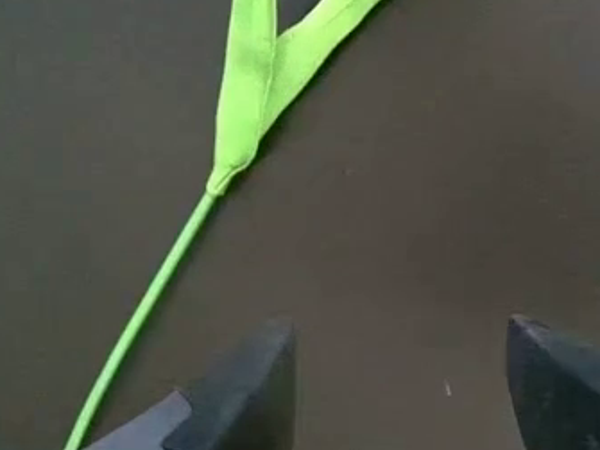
[INFO] depth at the spot at (308, 293): 20.9 cm
[INFO] the spot at (531, 368) observed depth: 8.8 cm
[INFO] the spot at (61, 104) range from camera: 24.6 cm
[INFO] the spot at (351, 438) depth: 20.7 cm
